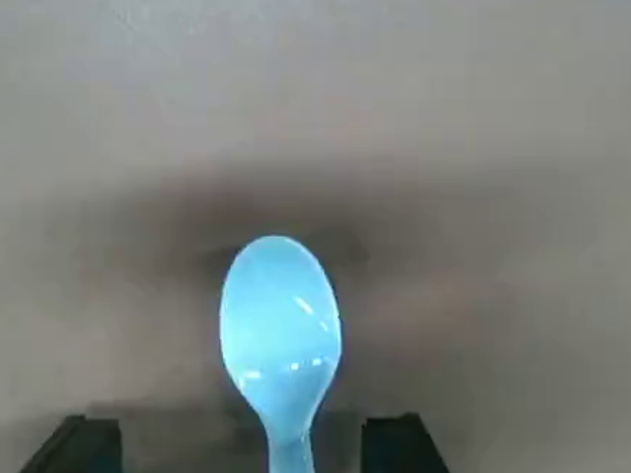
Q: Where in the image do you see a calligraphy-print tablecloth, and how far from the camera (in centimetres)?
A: I can't find the calligraphy-print tablecloth in this picture.
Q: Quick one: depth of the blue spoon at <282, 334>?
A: 14.4 centimeters
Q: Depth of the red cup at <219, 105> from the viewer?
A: I don't see the red cup anywhere in the frame.
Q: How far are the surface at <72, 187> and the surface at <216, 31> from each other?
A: 5.5 centimeters
